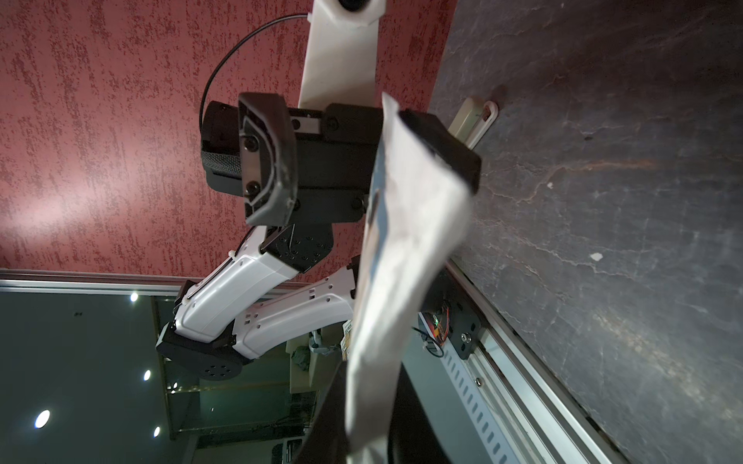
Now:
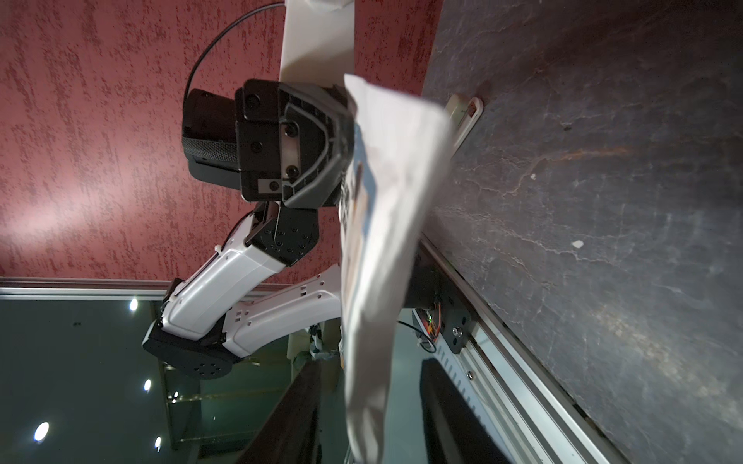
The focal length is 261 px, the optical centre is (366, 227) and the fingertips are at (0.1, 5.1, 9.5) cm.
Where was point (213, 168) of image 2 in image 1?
[230, 178]
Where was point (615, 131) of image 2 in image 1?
[640, 144]
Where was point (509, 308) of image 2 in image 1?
[520, 317]
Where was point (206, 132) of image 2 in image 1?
[224, 145]
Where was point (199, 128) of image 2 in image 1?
[217, 141]
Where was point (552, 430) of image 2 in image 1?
[563, 440]
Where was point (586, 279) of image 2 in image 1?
[604, 292]
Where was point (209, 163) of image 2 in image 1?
[226, 175]
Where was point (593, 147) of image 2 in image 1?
[616, 159]
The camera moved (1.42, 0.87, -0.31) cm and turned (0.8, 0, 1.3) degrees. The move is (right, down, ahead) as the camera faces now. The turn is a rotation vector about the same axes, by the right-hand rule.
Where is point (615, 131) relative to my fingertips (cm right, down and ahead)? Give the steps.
Match in image 1: (640, 144)
Lens distortion: small
Corrected for the turn = (640, 144) rotated by (-0.8, 0, -1.3) degrees = (637, 142)
Shift in x = 637 - 615 = 22 px
Pixels from centre = 637 - 366 = 271 px
Depth = (focal length * move right - pixels from centre * move ahead) / shift = (261 * 1.42 - 271 * (-0.31)) / 22 = (370.62 - (-84.01)) / 22 = 454.63 / 22 = 20.7 cm
Right of the camera ≈ 19.8 cm
Down from the camera ≈ -7.1 cm
From the fingertips = (right, down, depth) - fingertips = (19.8, -7.1, 20.7) - (0.1, 5.1, 9.5) = (19.7, -12.2, 11.2) cm
Between the fingers? no
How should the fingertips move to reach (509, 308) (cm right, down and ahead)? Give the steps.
Match in image 1: (520, 317)
Lens distortion: small
Corrected for the turn = (520, 317) rotated by (-0.8, 0, -1.3) degrees = (523, 318)
Shift in x = 523 - 509 = 14 px
Pixels from centre = 523 - 366 = 157 px
Depth = (focal length * move right - pixels from centre * move ahead) / shift = (261 * 1.42 - 157 * (-0.31)) / 14 = (370.62 - (-48.67)) / 14 = 419.29 / 14 = 29.9 cm
Right of the camera ≈ 16.3 cm
Down from the camera ≈ 8.8 cm
From the fingertips = (right, down, depth) - fingertips = (16.3, 8.8, 29.9) - (0.1, 5.1, 9.5) = (16.2, 3.7, 20.4) cm
Between the fingers? no
